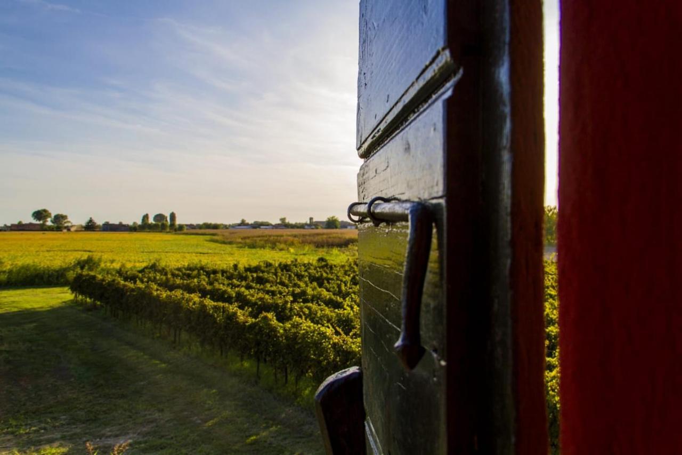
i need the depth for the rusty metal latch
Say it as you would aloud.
Thirty-nine centimetres.
